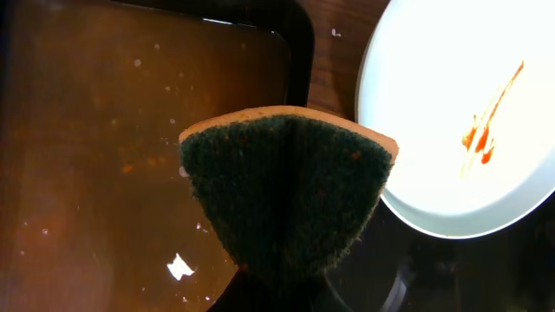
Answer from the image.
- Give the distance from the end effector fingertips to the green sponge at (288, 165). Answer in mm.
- About 41 millimeters
